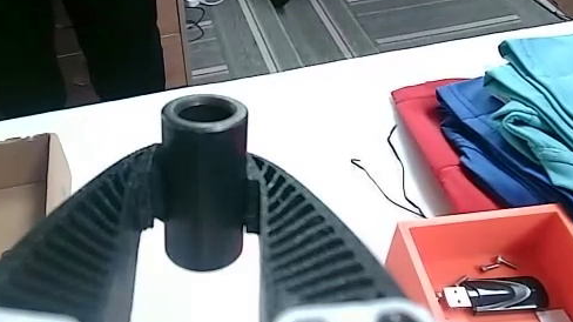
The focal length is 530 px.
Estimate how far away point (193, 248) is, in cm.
13.9
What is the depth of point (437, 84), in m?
0.445
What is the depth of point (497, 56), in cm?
48.4
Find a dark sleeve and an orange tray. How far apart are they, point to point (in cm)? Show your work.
Dark sleeve: at (204, 180), depth ~ 13.1 cm
Orange tray: at (410, 263), depth ~ 30.1 cm
Difference across the image ~ 13.5 cm
Depth difference = 30.1 - 13.1 = 17.0 cm
Straight-line distance = sqrt(difference across the image**2 + depth difference**2) = sqrt(13.5**2 + 17.0**2) = 21.7 cm
